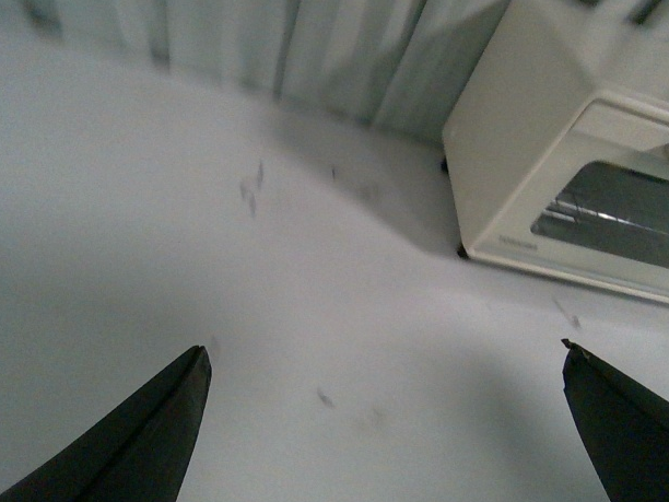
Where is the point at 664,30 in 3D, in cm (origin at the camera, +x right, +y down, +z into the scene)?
(31.7, -21.2, 41.7)

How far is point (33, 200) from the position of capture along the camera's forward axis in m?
0.337

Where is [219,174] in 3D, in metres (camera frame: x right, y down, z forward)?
(-0.109, -0.072, 0.416)

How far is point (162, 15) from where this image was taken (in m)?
0.455

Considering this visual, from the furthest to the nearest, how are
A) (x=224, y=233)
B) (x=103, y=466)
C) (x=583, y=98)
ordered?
(x=224, y=233) > (x=583, y=98) > (x=103, y=466)

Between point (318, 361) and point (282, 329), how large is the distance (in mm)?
37

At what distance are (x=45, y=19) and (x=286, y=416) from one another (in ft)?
1.588

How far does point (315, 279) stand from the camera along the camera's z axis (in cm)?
37.4

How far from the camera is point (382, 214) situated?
0.447 metres

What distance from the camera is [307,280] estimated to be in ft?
1.219

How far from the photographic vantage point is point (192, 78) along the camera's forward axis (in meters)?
0.490

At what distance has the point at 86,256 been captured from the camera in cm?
32.3

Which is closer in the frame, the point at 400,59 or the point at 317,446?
the point at 317,446

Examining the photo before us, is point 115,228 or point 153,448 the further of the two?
point 115,228

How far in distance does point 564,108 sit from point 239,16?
32.5cm

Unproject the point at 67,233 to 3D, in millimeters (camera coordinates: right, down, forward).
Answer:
(-202, -13, 329)

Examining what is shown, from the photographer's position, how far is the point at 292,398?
0.986 ft

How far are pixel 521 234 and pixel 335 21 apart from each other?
27.6 cm

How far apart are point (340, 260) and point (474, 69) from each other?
259 mm

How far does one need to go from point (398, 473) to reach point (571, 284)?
30.3 centimetres

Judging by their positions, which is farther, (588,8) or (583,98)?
(588,8)

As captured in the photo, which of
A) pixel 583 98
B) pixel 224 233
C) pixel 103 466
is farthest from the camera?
pixel 224 233

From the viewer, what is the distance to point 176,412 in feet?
0.270
